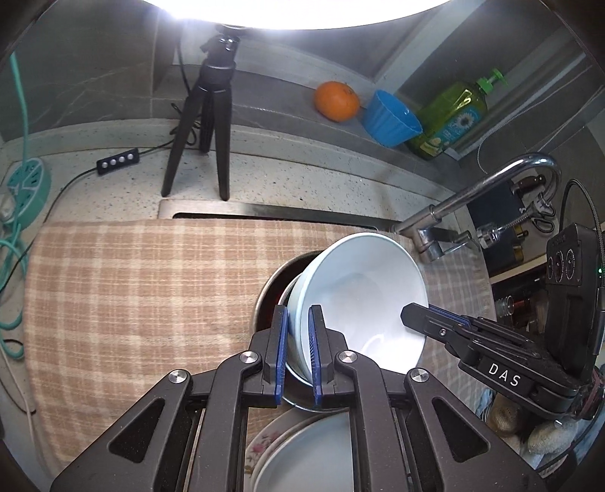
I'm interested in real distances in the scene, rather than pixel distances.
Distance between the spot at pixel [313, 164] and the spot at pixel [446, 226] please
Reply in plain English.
The direct distance between the spot at pixel [313, 164] and the spot at pixel [446, 226] works out to 41.8 centimetres.
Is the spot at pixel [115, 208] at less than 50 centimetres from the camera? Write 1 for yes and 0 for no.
1
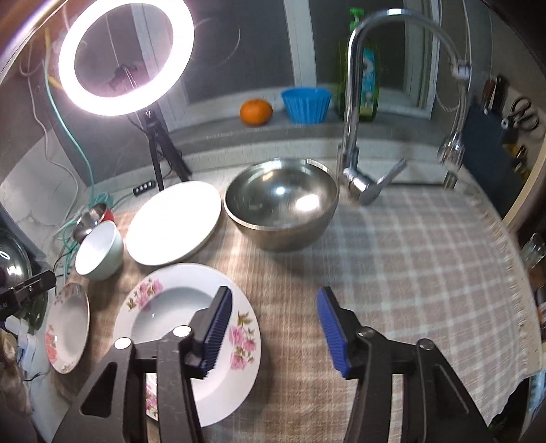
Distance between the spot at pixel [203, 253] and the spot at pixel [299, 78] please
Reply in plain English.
The direct distance between the spot at pixel [203, 253] and the spot at pixel [299, 78] works out to 47.0 centimetres.
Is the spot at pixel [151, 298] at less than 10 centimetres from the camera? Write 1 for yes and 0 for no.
0
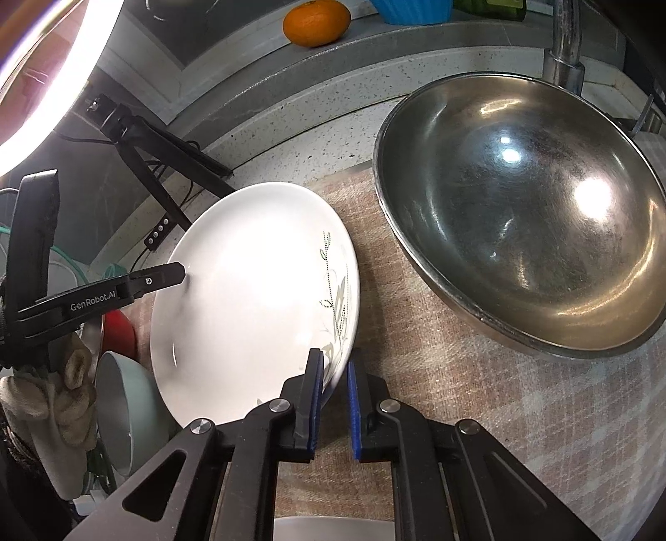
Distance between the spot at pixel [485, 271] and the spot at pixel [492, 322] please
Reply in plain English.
The direct distance between the spot at pixel [485, 271] and the spot at pixel [492, 322] works out to 4.8 centimetres.
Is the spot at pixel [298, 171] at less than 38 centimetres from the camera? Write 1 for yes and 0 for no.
1
